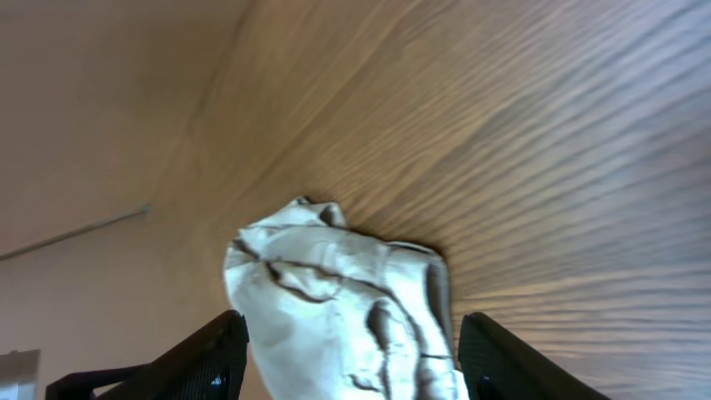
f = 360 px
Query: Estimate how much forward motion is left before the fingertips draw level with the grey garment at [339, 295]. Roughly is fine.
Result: The grey garment at [339, 295] is 18cm ahead.
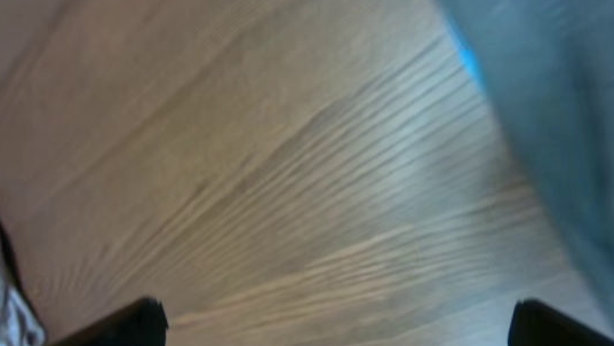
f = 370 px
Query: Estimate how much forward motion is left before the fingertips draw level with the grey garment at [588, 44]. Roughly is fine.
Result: The grey garment at [588, 44] is 14cm ahead.
